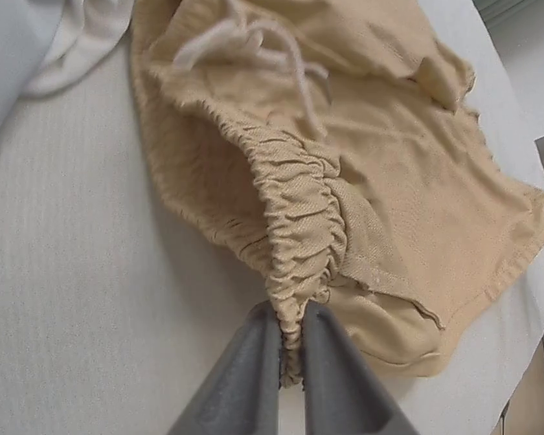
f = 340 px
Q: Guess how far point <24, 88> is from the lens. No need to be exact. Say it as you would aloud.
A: Ten centimetres.
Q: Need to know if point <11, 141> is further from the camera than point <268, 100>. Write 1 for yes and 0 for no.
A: 0
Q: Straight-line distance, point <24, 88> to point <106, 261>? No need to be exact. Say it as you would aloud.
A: Seven centimetres.
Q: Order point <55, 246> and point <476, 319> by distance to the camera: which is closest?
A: Point <55, 246>.
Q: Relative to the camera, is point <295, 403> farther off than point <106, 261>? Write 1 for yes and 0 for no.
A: 1
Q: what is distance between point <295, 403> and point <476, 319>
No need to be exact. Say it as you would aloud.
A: Twenty-three centimetres.
